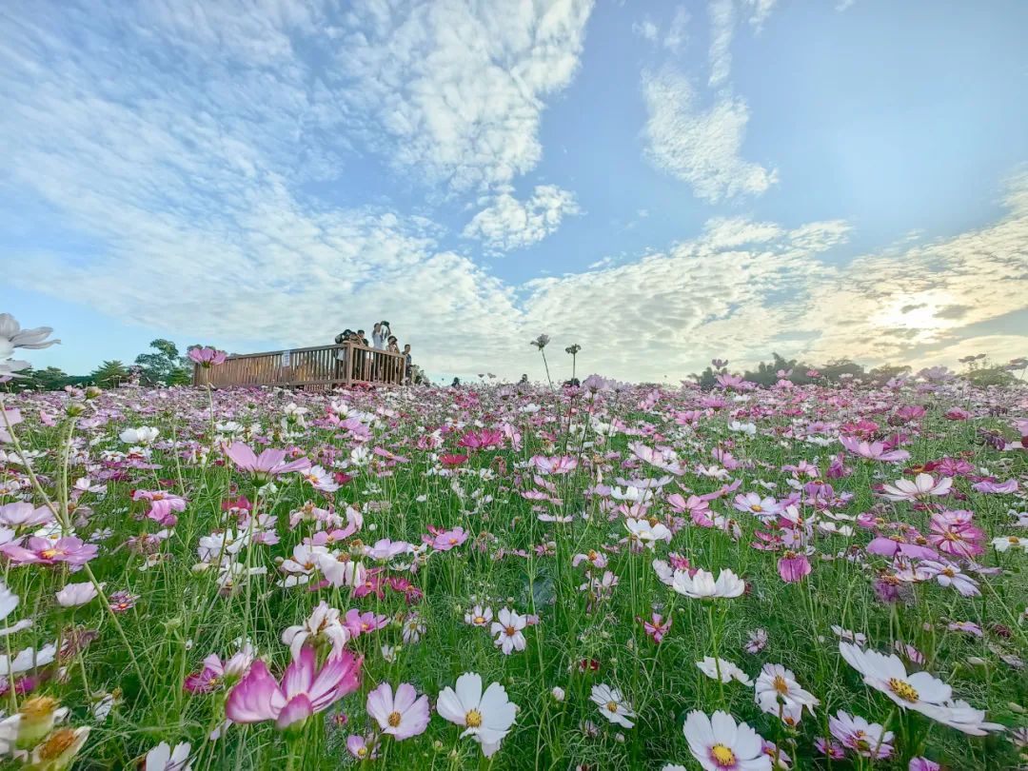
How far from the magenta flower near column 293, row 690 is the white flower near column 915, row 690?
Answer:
A straight line from the white flower near column 915, row 690 to the magenta flower near column 293, row 690 would be 30.0 centimeters long.
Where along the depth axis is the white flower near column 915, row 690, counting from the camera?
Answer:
The white flower near column 915, row 690 is at a depth of 27.6 centimeters.
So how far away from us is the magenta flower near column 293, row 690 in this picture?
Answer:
Seen from the camera, the magenta flower near column 293, row 690 lies at a depth of 24.8 centimeters.
